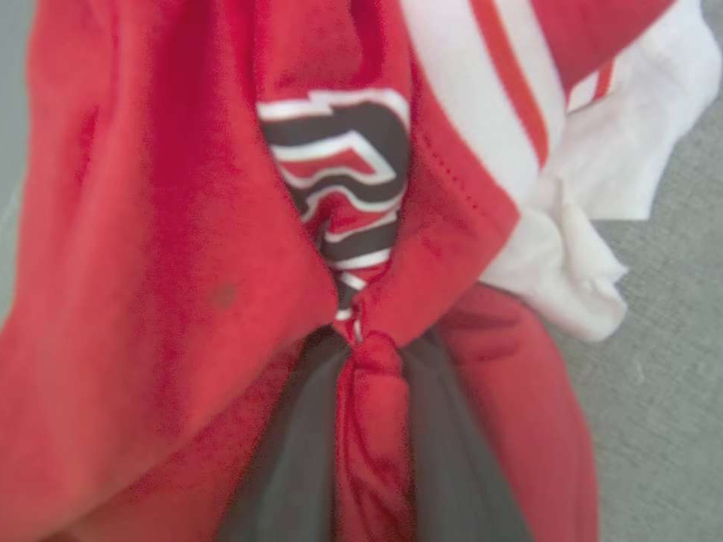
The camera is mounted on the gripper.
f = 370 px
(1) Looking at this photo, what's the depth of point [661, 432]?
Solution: around 0.104 meters
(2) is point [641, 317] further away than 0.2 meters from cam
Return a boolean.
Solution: false
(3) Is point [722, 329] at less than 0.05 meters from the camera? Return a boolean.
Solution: false
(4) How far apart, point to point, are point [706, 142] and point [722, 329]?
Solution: around 0.059 meters
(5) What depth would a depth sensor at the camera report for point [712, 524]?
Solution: around 0.101 meters
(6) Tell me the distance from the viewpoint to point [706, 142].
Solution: around 0.103 meters
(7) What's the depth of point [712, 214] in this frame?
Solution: around 0.102 meters
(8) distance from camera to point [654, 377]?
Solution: around 0.104 meters
